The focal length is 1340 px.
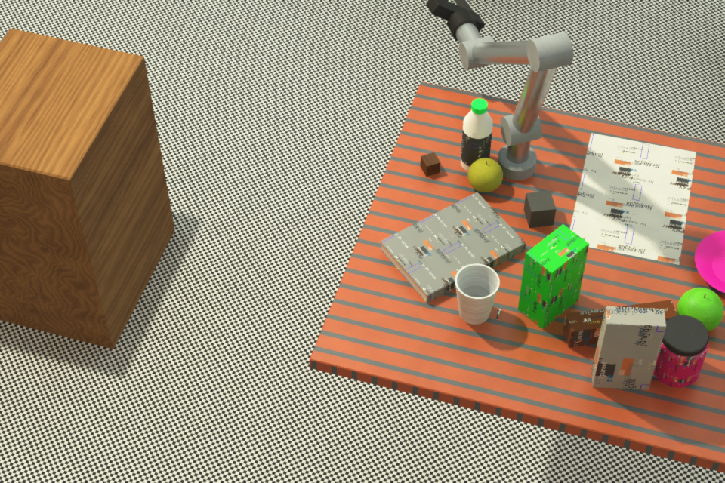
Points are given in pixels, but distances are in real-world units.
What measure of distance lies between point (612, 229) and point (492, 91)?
154.5 cm

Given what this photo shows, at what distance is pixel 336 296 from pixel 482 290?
26.5 cm

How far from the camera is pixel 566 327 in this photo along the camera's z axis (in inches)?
93.27

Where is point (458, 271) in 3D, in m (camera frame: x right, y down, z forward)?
(0.170, 0.053, 2.364)

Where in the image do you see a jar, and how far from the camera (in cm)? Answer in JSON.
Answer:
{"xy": [682, 352], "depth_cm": 223.4}

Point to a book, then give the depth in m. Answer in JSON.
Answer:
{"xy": [451, 245], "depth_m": 2.490}

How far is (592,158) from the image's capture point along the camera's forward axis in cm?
266.1

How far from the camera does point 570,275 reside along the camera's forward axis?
2337 mm

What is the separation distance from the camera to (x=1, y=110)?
3067 mm

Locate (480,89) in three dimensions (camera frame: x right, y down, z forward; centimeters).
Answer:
(35.6, -45.8, 403.3)

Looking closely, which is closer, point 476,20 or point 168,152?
point 476,20

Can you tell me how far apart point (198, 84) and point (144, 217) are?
75.2 cm

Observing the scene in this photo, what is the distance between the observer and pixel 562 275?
2309 millimetres

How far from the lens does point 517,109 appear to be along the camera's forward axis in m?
2.48

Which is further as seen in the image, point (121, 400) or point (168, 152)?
point (168, 152)

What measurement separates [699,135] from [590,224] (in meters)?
1.49

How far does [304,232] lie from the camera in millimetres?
3679

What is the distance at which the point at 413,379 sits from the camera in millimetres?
2329

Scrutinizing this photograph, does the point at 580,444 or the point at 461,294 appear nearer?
the point at 461,294
